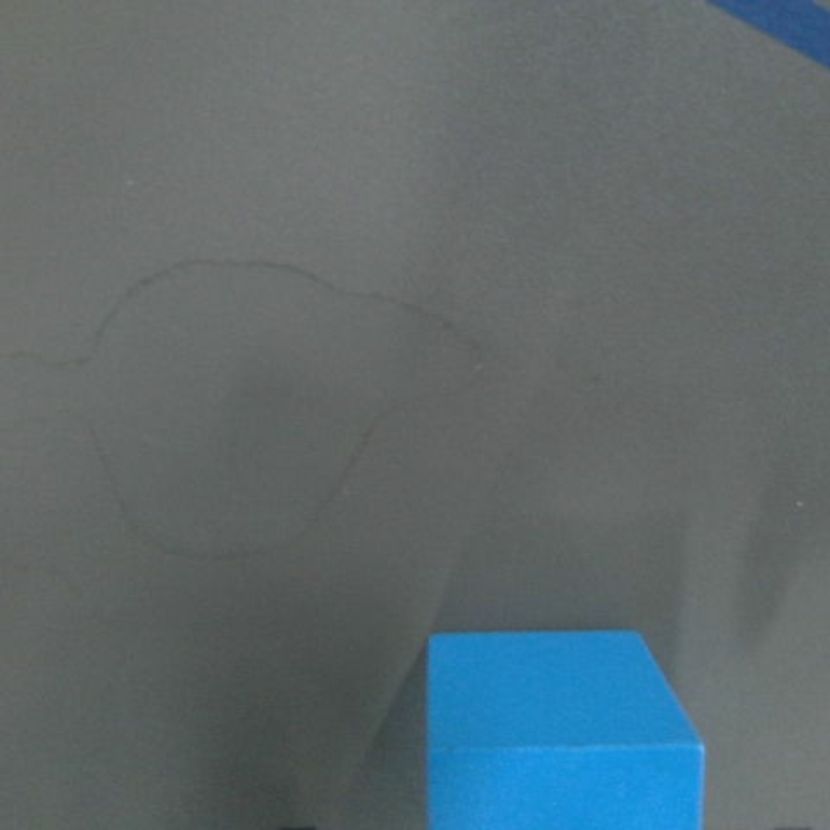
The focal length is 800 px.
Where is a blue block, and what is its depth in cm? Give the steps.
Pixel: (549, 756)
Opposite edges: (427, 730), (694, 730)
Size in the image = 694 - 427 = 267 px
True size ≈ 4.9 cm
Depth = focal length · true size / size in the image = 800 · 4.9 / 267 = 14.7 cm
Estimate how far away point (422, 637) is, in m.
0.18
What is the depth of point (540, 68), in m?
0.17
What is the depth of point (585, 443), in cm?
17.9
